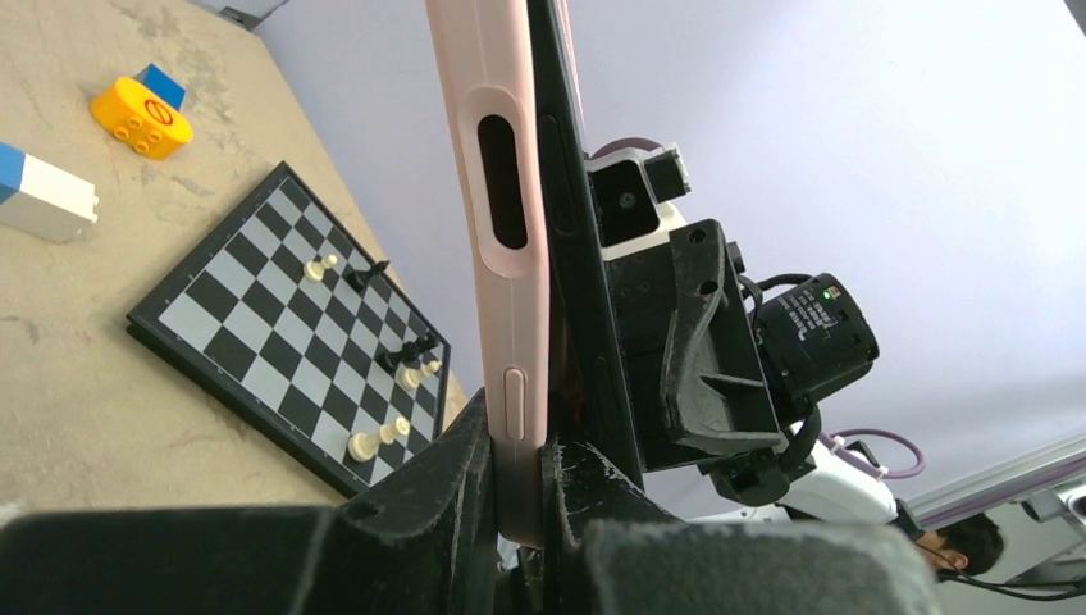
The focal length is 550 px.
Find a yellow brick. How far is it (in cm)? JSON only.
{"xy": [141, 118], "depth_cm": 43.9}
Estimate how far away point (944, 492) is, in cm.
71.0
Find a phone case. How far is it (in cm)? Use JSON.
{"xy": [506, 256], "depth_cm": 8.6}
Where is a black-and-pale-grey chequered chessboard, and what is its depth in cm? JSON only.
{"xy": [288, 327], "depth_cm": 48.9}
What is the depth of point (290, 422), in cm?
43.5
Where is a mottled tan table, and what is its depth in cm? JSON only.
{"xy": [78, 386], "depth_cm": 32.6}
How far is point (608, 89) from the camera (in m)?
0.726
